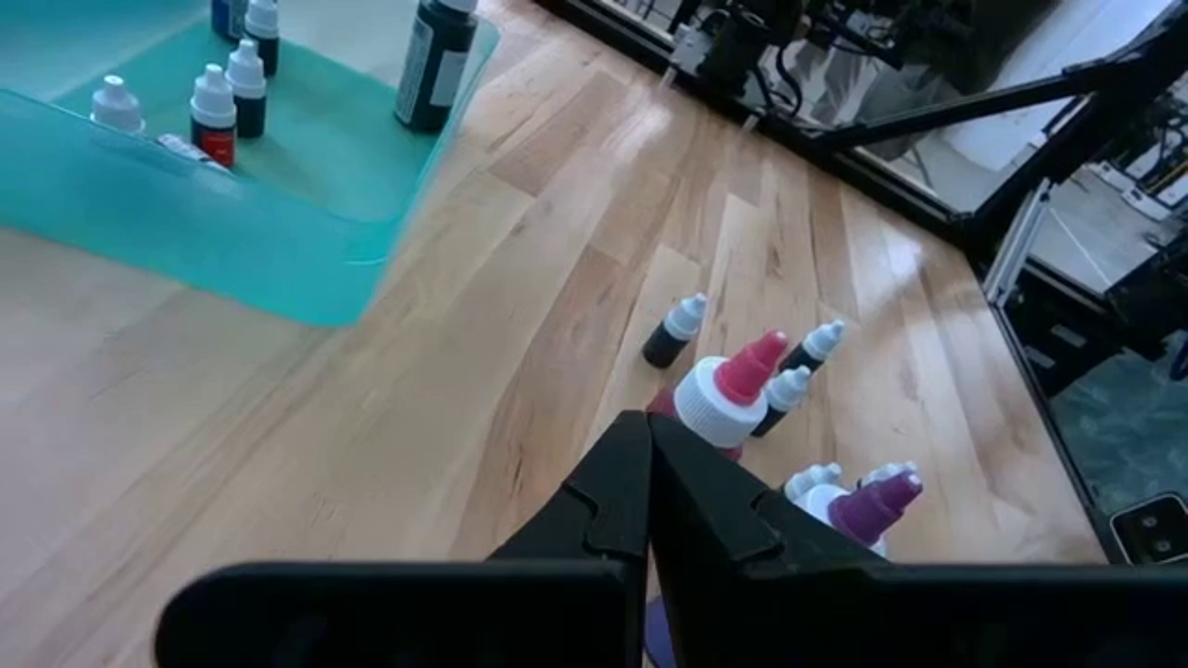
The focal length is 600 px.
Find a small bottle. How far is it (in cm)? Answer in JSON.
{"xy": [674, 333], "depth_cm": 31.9}
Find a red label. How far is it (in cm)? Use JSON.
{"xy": [216, 140], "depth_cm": 28.6}
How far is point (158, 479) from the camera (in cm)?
18.7
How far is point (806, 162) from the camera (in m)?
0.705
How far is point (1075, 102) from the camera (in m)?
0.646
